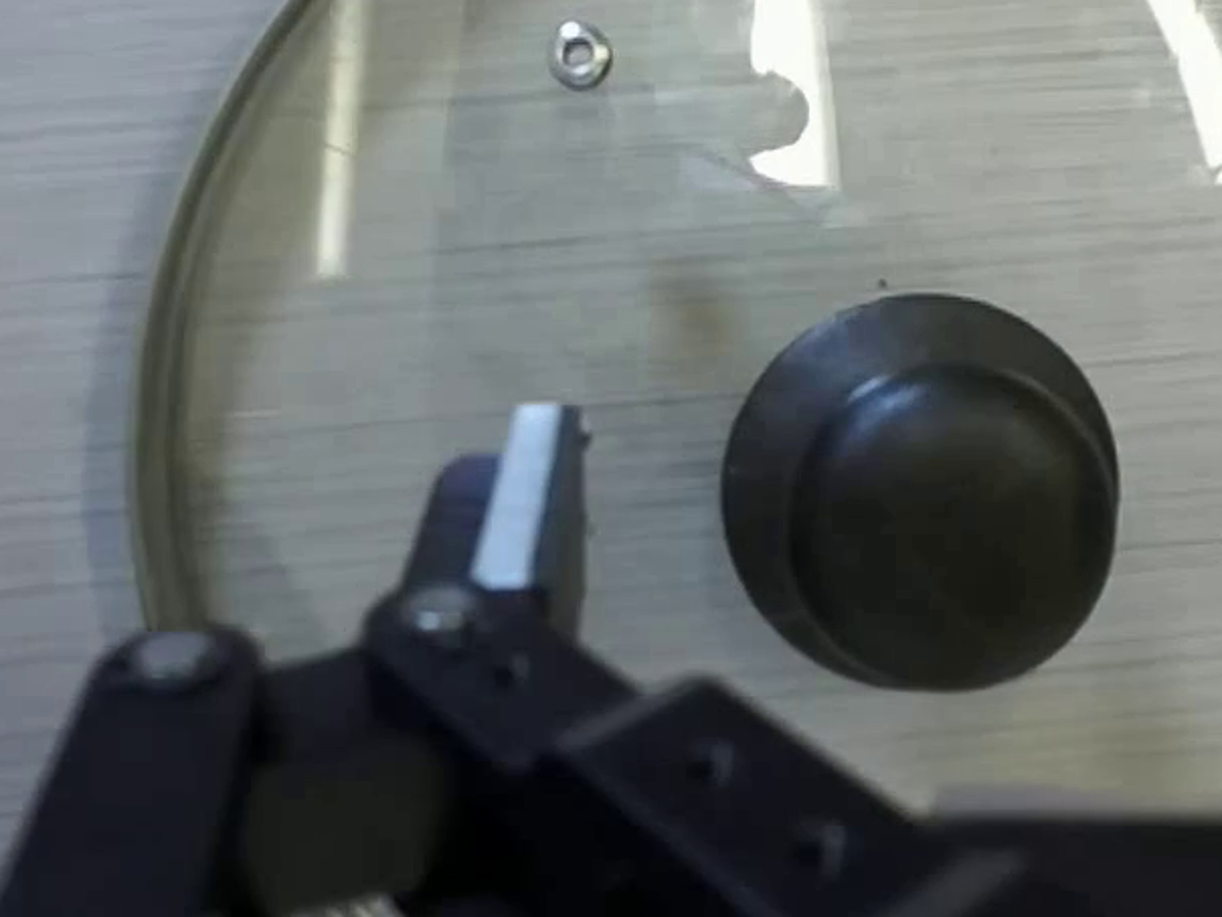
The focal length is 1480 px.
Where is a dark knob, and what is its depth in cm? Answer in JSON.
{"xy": [921, 446], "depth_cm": 21.6}
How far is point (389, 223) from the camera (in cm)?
25.4
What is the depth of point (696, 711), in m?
0.10
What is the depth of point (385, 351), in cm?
25.6
